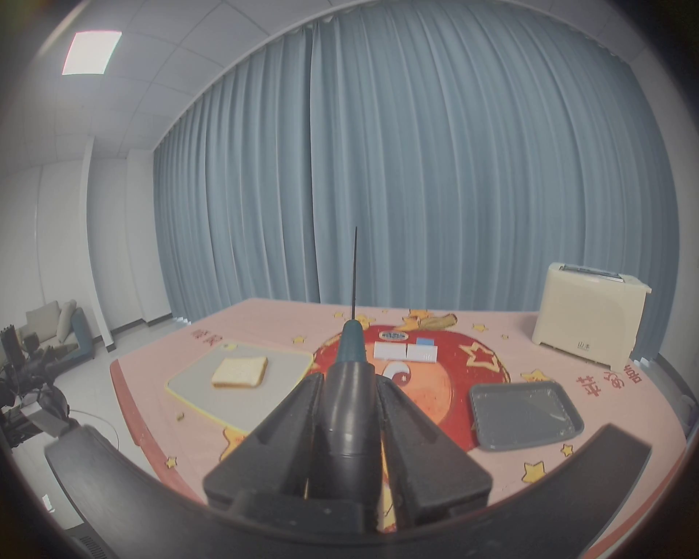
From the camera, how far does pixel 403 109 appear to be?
796mm

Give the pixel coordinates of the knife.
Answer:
(354, 270)

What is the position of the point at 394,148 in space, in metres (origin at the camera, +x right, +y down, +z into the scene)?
(0.245, -0.704, 0.878)

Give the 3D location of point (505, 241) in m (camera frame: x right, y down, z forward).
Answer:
(0.792, -0.193, 0.781)

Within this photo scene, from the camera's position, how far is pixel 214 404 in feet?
0.733

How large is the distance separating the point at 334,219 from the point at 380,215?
0.275 m

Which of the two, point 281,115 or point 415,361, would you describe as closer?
point 415,361

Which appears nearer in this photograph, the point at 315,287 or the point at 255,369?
the point at 255,369

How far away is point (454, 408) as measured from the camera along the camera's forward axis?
0.672ft

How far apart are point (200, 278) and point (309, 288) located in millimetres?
1446

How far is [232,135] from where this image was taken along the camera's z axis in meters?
1.204

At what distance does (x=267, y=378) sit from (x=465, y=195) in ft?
3.493

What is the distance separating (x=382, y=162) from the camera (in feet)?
2.951

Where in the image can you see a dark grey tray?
[523, 415]

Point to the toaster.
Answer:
[590, 312]

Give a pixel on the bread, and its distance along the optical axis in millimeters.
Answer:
[240, 370], 293 millimeters

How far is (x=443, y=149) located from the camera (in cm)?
78.8

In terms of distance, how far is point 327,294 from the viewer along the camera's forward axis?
1169 millimetres

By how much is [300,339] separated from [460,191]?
3.136 ft

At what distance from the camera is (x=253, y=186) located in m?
1.242

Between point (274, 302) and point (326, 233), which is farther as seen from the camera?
point (326, 233)
